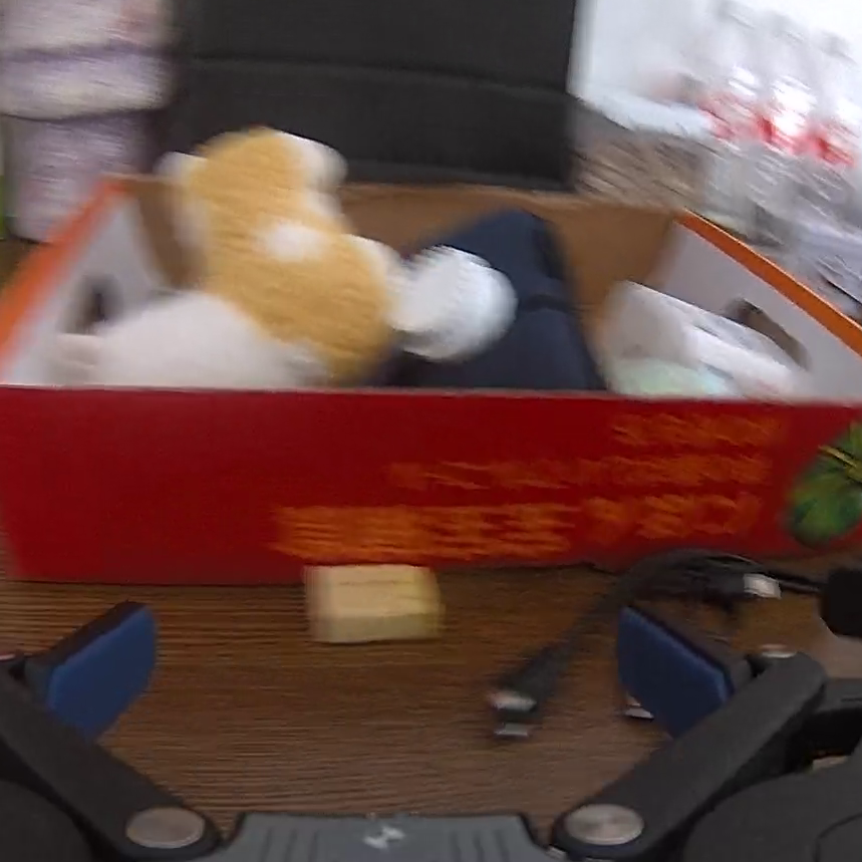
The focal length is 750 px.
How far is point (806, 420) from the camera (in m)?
0.213
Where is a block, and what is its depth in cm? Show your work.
Position in the image: (374, 604)
Edges: (372, 565), (375, 642)
Size in pixels = sqrt((375 - 372)^2 + (642 - 565)^2) = 77 px
Actual size: about 2.3 cm
Depth = focal length * actual size / size in pixels = 750 * 2.3 / 77 = 22.4 cm
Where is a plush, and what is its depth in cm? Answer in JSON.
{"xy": [284, 294], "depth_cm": 23.7}
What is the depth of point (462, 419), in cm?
19.5
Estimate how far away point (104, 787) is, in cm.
6.4
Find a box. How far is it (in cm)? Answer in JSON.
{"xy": [393, 484], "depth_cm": 20.4}
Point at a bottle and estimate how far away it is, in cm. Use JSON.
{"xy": [694, 345], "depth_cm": 27.5}
